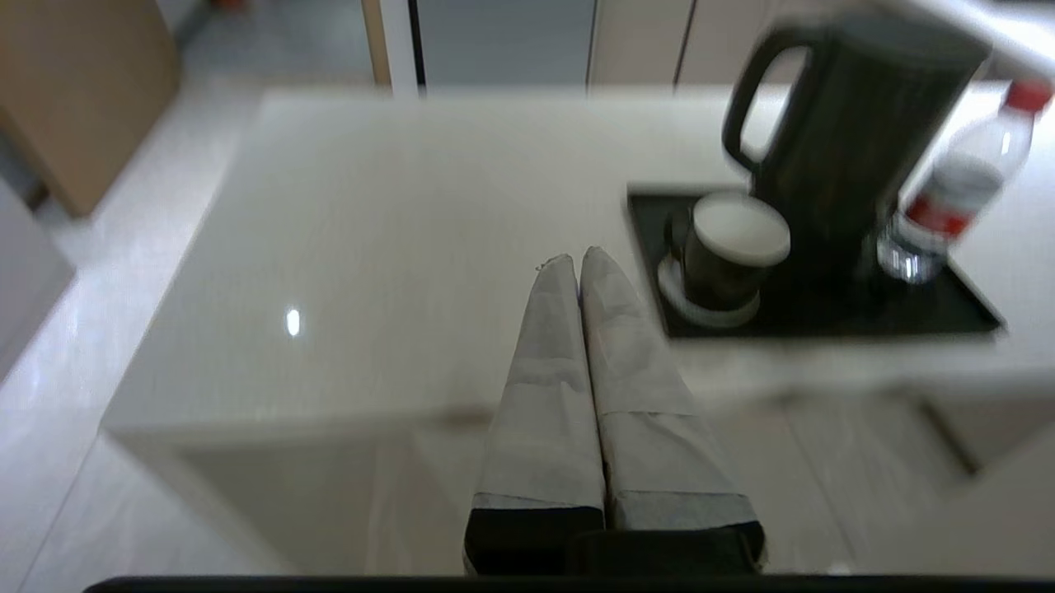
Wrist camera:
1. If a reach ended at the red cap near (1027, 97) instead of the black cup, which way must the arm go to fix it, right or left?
left
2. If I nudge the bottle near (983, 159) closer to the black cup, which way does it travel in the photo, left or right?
left
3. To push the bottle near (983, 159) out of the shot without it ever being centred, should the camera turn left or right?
left
